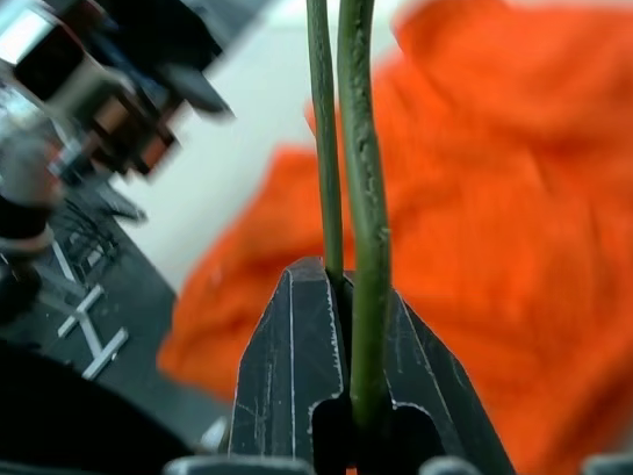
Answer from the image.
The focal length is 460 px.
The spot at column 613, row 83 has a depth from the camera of 271 mm.
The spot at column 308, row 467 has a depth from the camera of 49 mm.
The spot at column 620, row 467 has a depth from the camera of 47 mm.
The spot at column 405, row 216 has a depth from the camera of 313 mm.
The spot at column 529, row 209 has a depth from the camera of 261 mm.
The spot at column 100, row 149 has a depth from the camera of 271 mm.
